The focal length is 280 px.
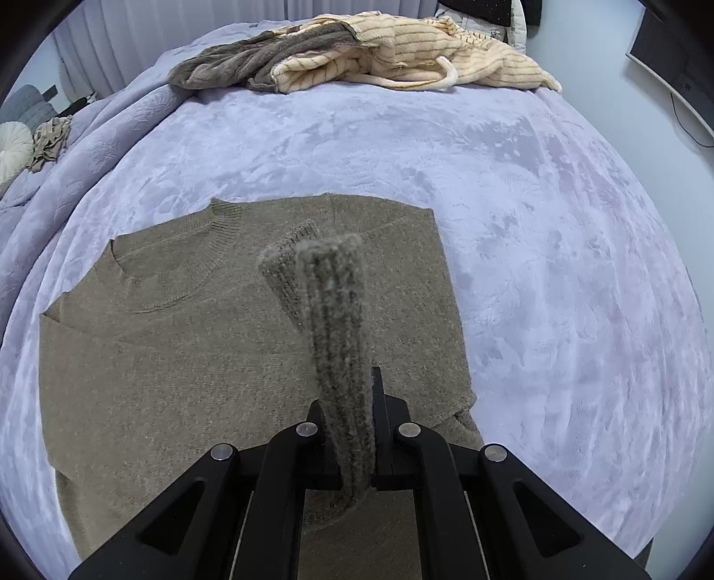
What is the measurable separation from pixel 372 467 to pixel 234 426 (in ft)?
0.380

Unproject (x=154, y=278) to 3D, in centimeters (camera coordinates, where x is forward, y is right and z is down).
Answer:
(19.4, -18.1, -2.3)

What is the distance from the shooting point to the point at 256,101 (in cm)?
30.9

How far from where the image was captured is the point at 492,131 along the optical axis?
0.929 feet

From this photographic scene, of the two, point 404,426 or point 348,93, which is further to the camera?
point 348,93

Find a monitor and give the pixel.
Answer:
[678, 58]

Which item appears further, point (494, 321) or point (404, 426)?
point (494, 321)

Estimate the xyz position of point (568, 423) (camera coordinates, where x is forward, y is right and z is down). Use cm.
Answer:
(15.2, 16.2, 9.2)

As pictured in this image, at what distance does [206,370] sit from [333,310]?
0.150 m

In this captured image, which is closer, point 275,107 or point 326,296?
point 326,296

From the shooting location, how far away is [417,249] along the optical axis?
19.6 cm

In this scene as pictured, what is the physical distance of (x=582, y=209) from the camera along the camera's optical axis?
0.241 m

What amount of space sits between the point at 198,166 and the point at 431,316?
29.6 cm

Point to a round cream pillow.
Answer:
[14, 147]

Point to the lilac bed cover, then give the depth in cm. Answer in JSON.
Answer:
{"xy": [536, 223], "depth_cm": 22.8}

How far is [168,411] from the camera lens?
0.148 metres

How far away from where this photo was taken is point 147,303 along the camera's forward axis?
186 millimetres

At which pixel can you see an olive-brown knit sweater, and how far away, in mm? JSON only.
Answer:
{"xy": [179, 357], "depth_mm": 166}

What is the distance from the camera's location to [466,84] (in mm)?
371

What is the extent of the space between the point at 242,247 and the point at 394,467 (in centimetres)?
19.6

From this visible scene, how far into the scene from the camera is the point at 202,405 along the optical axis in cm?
15.3
